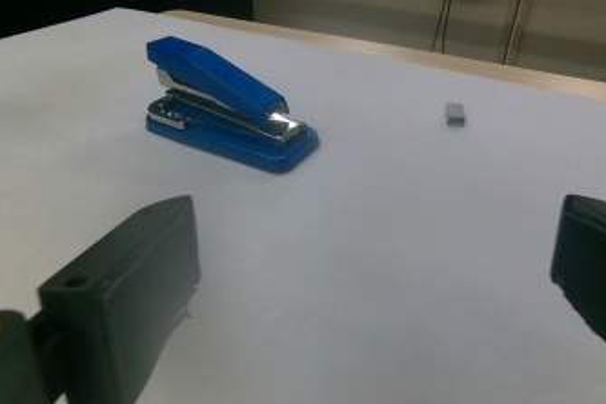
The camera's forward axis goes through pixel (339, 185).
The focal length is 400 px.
I need the 3D location of the blue stapler in the camera's coordinate frame (x right, y down, z forward). What is it in millimetres? Answer: (-82, -50, 273)
